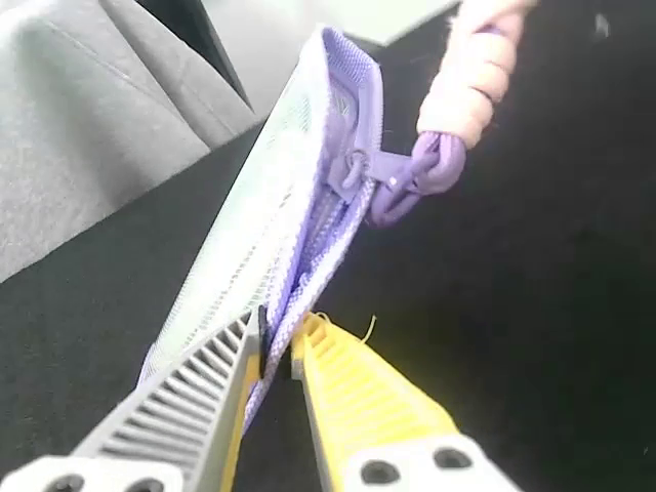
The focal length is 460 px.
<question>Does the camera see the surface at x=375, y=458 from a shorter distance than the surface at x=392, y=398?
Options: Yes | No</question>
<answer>Yes</answer>
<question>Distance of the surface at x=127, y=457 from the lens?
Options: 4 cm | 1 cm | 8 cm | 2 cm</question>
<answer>8 cm</answer>
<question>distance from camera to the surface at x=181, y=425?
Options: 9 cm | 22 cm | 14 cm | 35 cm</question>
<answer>9 cm</answer>
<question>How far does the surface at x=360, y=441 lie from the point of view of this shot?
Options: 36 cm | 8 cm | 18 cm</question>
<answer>8 cm</answer>
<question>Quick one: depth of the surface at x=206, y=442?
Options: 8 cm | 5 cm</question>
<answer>8 cm</answer>
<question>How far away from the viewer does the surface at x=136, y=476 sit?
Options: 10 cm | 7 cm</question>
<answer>7 cm</answer>
